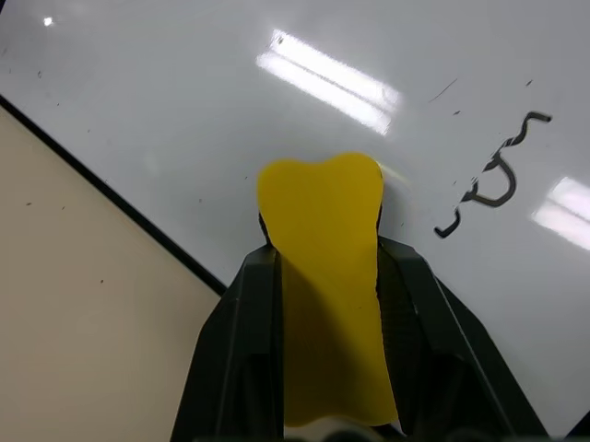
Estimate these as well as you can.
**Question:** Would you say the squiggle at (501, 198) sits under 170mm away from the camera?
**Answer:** Yes

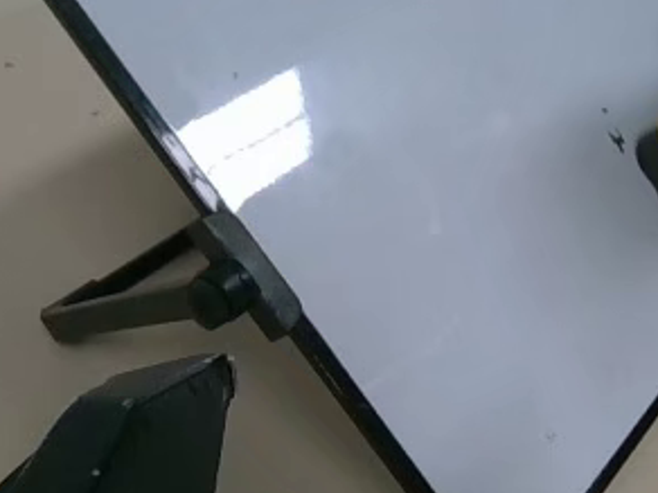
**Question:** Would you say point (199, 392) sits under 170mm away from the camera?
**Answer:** Yes

